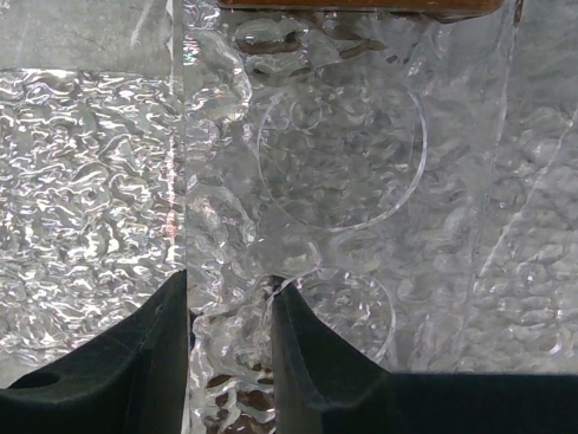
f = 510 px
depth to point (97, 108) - 0.177 m
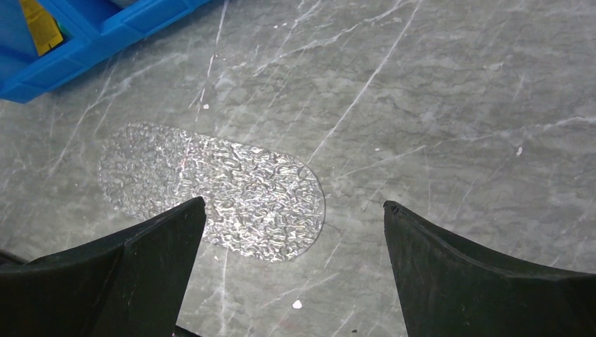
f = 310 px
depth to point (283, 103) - 0.337 m
